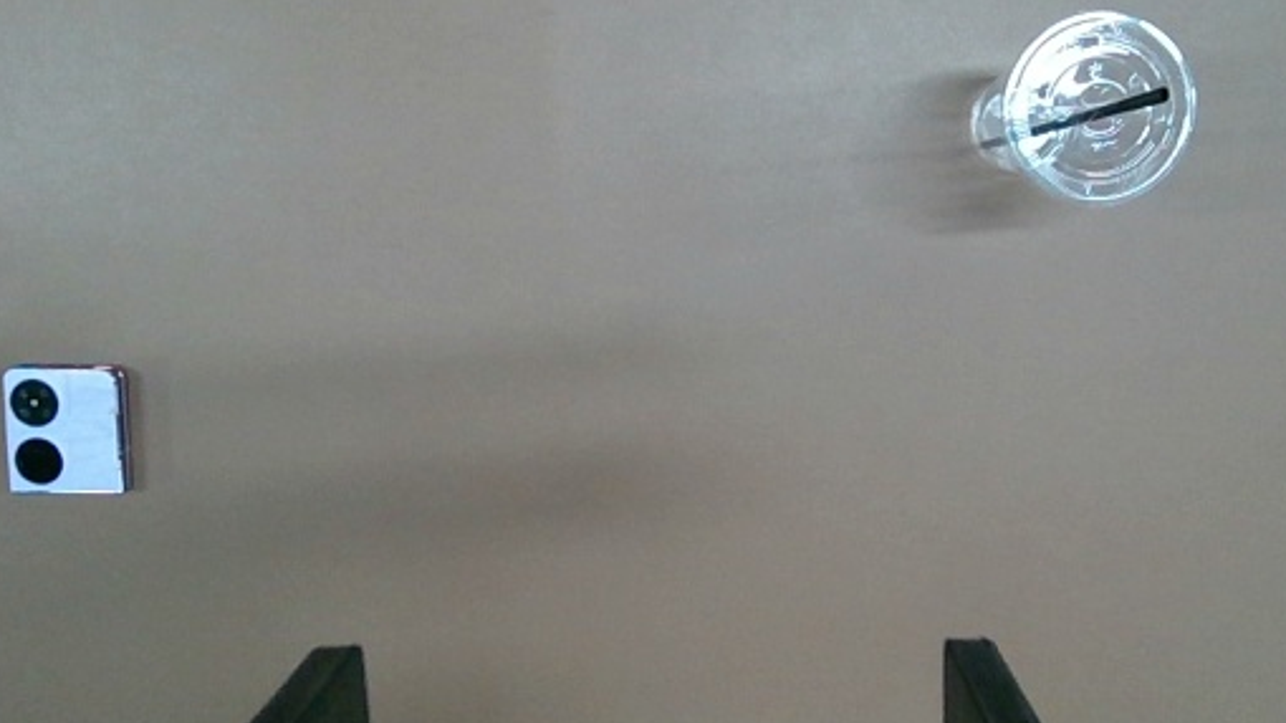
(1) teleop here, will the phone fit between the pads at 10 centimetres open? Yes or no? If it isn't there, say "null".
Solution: yes
